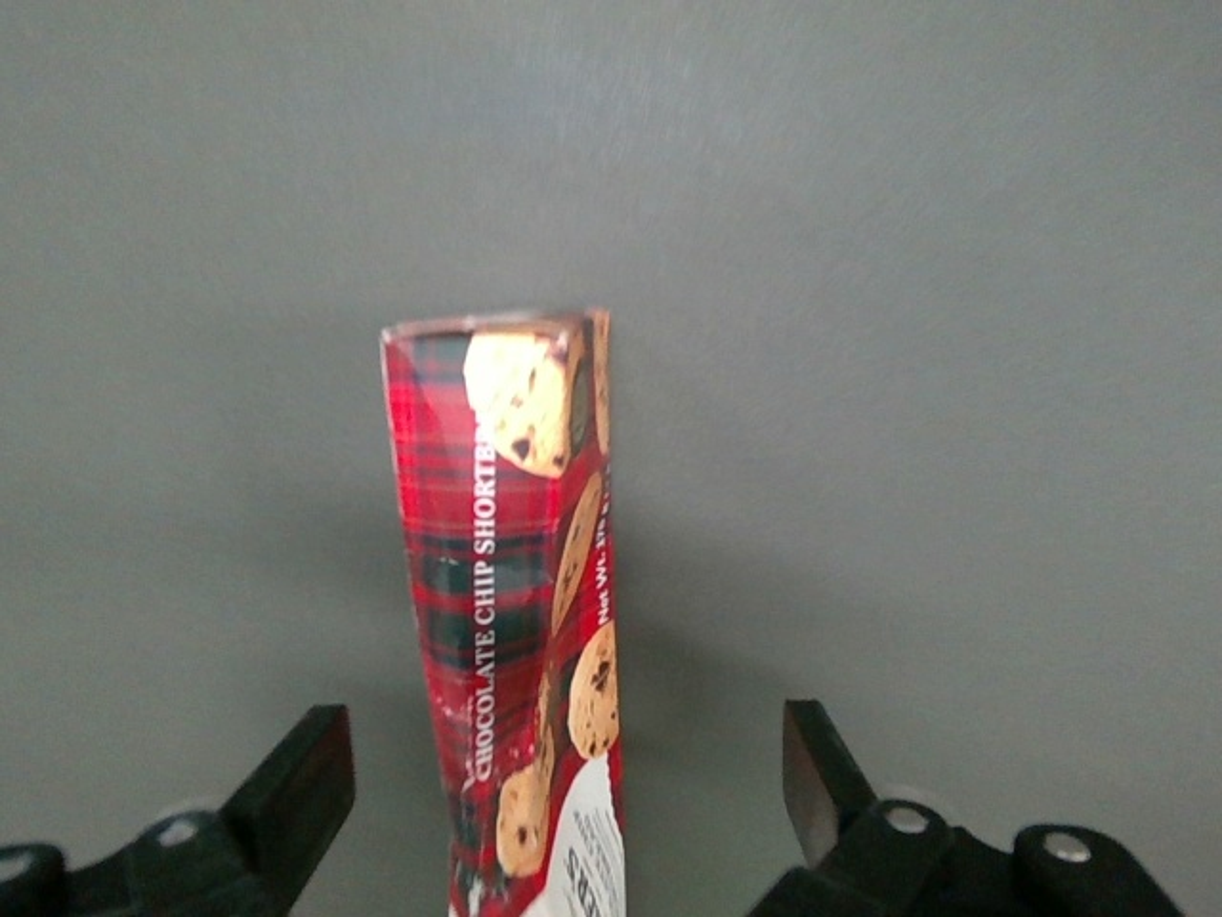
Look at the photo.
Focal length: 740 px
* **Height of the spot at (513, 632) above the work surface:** 82 mm
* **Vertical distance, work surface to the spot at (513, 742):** 81 mm
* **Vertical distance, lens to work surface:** 240 mm
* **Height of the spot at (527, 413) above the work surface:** 83 mm
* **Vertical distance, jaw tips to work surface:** 92 mm
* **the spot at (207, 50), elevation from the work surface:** 0 mm
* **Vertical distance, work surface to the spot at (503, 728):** 83 mm
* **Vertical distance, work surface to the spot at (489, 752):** 84 mm
